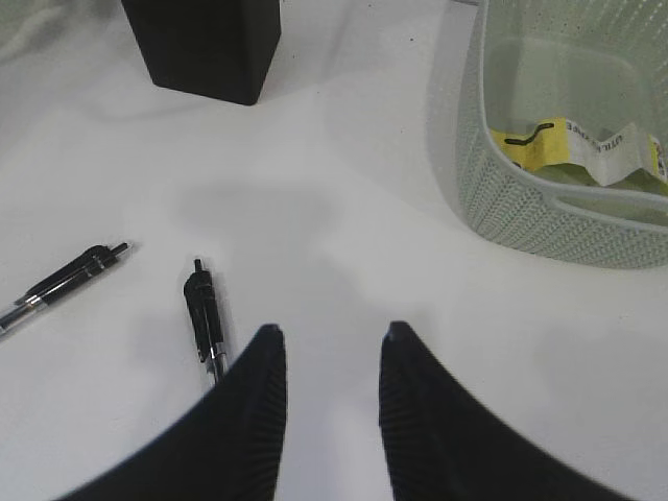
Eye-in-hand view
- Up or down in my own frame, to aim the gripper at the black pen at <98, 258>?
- Down.
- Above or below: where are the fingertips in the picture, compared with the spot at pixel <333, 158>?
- Below.
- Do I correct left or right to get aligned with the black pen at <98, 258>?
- Left.
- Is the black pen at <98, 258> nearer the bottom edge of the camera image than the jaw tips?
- No.
